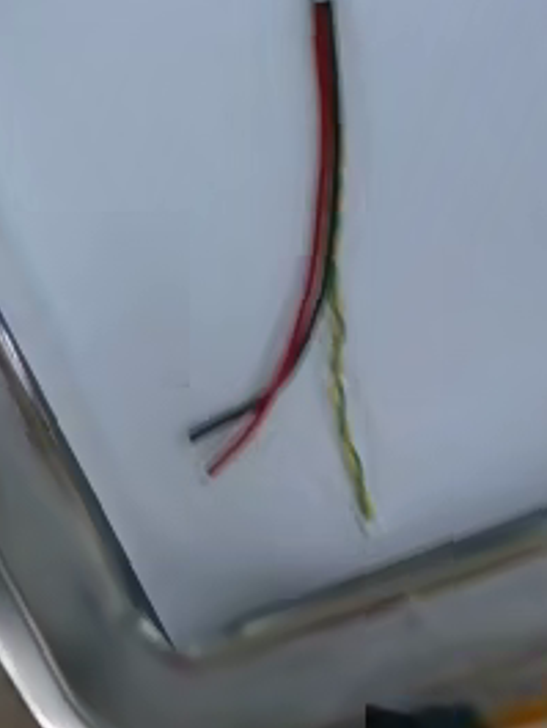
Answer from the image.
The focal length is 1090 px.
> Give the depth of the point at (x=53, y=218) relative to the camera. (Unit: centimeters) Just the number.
21.3
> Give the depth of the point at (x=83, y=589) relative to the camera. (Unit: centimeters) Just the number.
23.1
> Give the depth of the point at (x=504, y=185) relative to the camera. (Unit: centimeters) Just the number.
21.2
